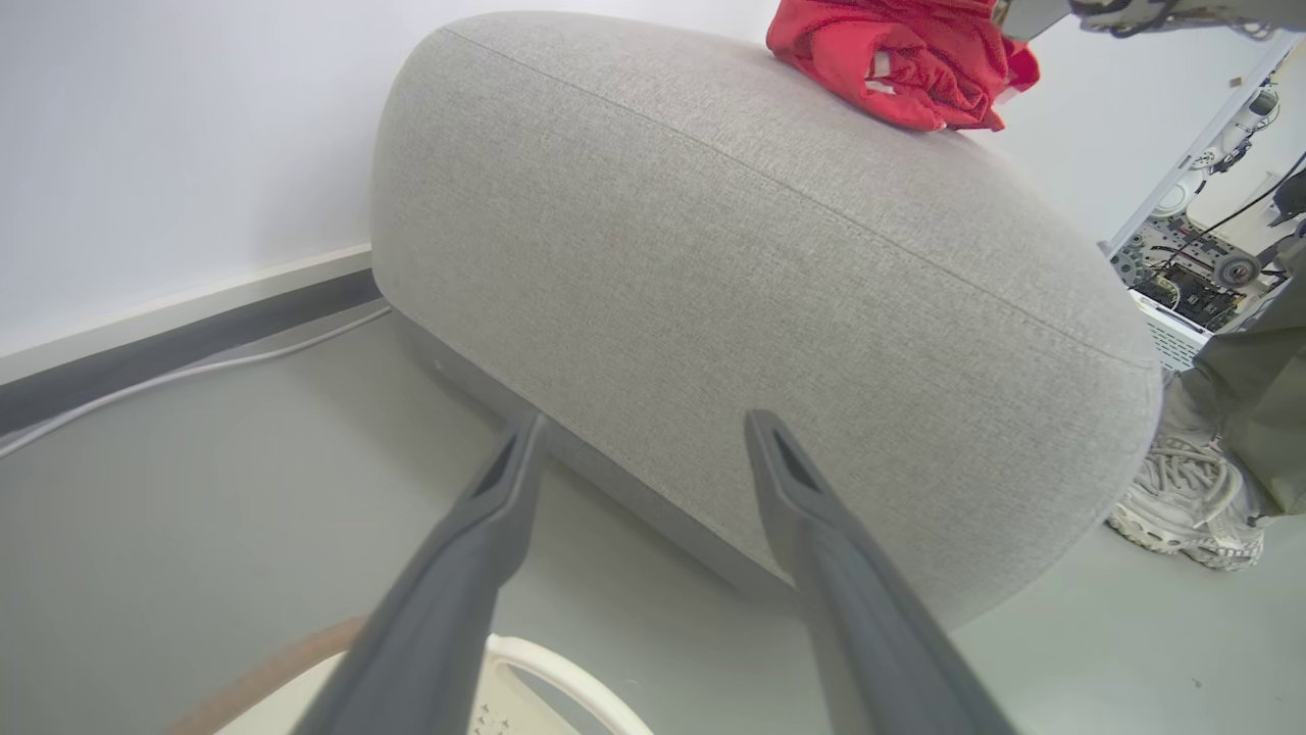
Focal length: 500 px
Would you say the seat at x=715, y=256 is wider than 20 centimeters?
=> yes
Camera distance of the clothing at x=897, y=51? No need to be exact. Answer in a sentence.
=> The camera is separated from the clothing at x=897, y=51 by 34 centimeters.
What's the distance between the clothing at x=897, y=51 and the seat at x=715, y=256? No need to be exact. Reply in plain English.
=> Straight-line distance, the clothing at x=897, y=51 to the seat at x=715, y=256: 22 centimeters.
